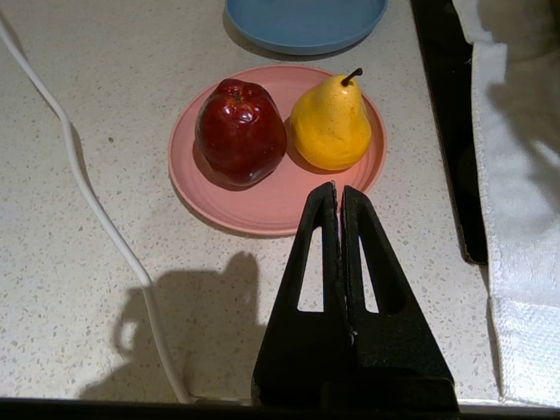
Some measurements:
[request] Tell me how far into the scene the white towel at (559,233) sits, measured from the camera. Measure in m. No need to be exact. Leave out the unit.
[reply] 0.29
[request] Tell me the distance from the viewpoint to the spot at (360,56). Measure in m. No need to be exact. Leave out the unit.
[reply] 0.42
[request] Give the depth of the spot at (508,352) relative to the camera. Measure in m. No need to be exact. Leave out the unit.
[reply] 0.25
